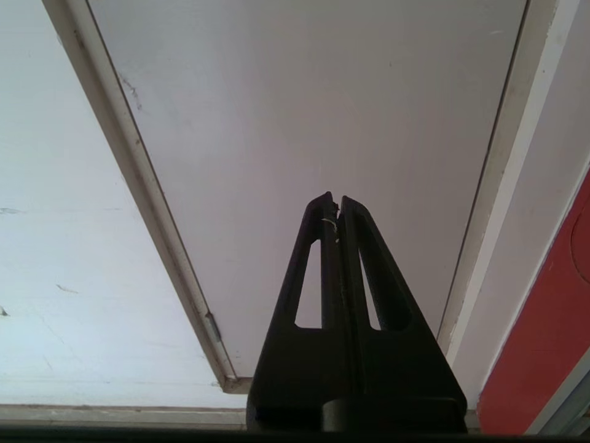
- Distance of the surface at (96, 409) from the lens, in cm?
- ~117.5 cm
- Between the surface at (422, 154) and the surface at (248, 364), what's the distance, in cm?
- ~69.9 cm
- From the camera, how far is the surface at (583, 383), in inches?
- ~22.2 in
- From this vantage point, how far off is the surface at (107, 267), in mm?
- ~743 mm
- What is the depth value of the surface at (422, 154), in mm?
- ~581 mm
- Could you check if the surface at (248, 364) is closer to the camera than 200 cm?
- yep
